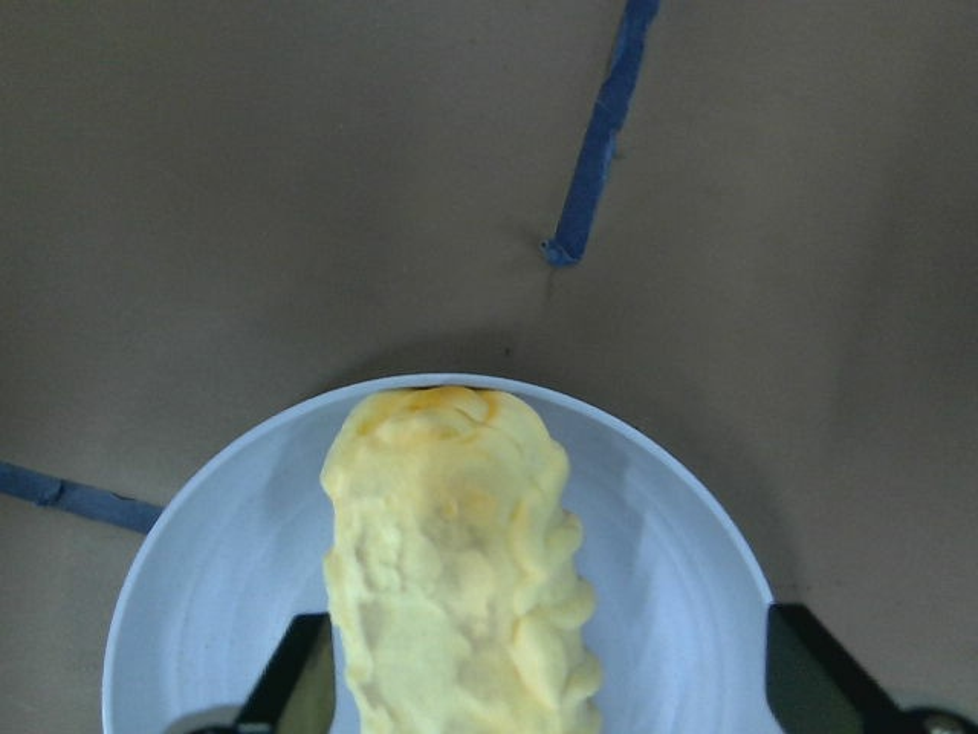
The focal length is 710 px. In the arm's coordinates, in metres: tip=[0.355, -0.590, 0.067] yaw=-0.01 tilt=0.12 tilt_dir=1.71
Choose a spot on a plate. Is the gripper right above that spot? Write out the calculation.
Plate: pixel (229, 565)
Spot straight below the gripper: (540, 598)
Offset right in the picture ≈ -0.094 m
Offset up in the picture ≈ -0.001 m
Picture right, in the arm's axes = (cos(yaw), sin(yaw)) = (cos(-0.01), sin(-0.01)) = (1.000, -0.010)
Picture up, in the arm's axes = (-sin(yaw), cos(yaw)) = (0.010, 1.000)
Move = offset right × picture right + offset up × picture up = -0.094 × (1.000, -0.010) + (-0.001) × (0.010, 1.000) = (-0.094, 0.000) m
New position = tip + move = (0.355, -0.590) + (-0.094, 0.000) = (0.261, -0.590) m
Distance to move = √((-0.094)² + 0.000²) = 0.094 m
Lined up (within 0.02 m)? 0.094 ≥ 0.02, so no
